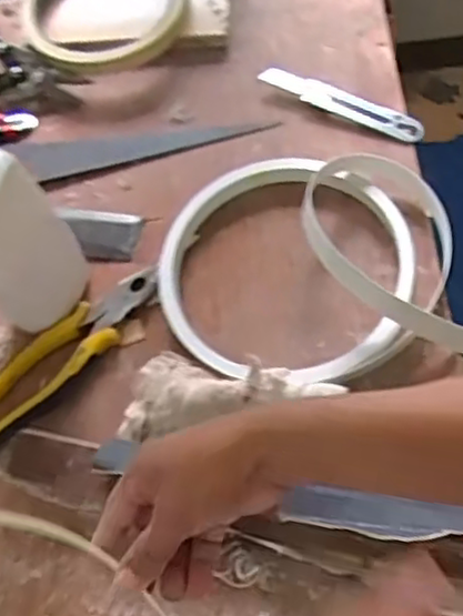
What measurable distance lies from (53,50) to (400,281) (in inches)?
17.62

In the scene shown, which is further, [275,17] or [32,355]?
[275,17]

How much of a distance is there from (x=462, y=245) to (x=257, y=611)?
1085mm

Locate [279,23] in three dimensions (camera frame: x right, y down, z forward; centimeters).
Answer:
(5.4, -31.7, 81.7)

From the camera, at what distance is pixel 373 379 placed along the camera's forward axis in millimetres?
621

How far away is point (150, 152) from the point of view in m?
0.794

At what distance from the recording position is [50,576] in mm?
626

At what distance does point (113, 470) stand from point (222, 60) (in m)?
0.457

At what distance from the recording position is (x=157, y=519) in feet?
1.493

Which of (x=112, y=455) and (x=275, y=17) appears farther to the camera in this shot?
(x=275, y=17)

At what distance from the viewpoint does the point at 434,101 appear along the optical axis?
1651 millimetres

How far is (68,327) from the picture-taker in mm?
696

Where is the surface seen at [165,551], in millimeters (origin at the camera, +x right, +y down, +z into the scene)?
(-38, 146, 461)

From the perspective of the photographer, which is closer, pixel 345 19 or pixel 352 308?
pixel 352 308

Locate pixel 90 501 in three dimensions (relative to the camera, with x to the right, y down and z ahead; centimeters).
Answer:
(-11.1, 15.4, 61.9)

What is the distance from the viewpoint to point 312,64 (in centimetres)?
77.7

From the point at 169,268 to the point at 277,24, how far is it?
32.5 centimetres

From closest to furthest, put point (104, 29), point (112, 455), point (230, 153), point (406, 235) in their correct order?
point (112, 455)
point (406, 235)
point (230, 153)
point (104, 29)

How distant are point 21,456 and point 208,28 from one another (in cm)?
48.8

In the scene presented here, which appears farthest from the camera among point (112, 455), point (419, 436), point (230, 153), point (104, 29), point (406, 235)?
point (104, 29)

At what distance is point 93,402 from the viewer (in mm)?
676

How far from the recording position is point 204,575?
498mm

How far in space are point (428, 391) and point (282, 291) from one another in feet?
0.921
